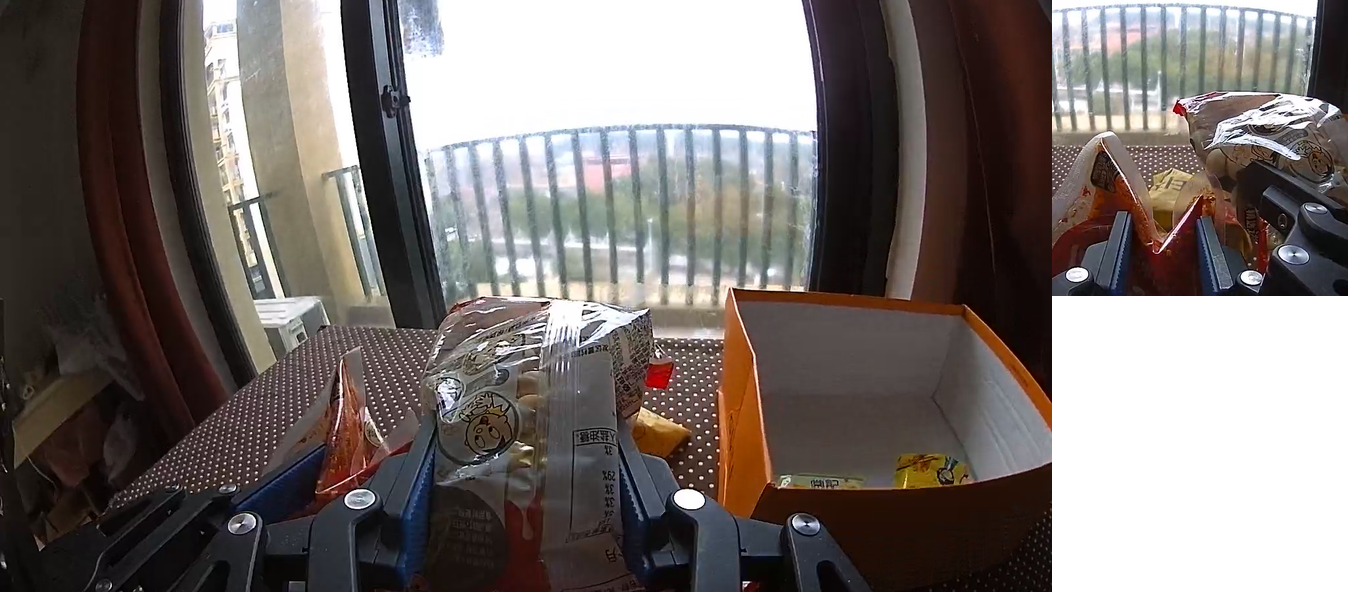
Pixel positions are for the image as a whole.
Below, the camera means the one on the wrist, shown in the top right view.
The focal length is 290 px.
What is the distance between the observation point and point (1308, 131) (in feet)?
0.420

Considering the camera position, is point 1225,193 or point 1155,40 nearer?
point 1225,193

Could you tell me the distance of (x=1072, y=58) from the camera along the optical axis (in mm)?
614

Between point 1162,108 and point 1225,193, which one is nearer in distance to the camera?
point 1225,193

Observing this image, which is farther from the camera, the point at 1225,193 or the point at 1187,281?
the point at 1225,193

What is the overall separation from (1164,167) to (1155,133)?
0.890ft

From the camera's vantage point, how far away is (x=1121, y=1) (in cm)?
57.0

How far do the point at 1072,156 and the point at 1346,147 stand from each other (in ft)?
1.494

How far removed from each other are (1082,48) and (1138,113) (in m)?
0.212

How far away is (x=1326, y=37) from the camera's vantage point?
620mm

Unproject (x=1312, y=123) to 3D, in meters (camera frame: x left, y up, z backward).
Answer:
(-0.054, 0.011, -0.130)

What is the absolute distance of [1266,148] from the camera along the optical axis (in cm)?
12.6

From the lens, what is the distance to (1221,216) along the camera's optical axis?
0.130 metres

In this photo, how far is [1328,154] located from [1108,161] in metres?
0.104

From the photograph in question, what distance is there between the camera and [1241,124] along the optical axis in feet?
0.467

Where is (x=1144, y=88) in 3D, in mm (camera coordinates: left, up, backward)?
(131, 144, -678)

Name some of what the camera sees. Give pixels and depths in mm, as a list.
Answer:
- crumpled red snack pouch (1121, 196): 134 mm

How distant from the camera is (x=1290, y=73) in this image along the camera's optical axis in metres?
0.705
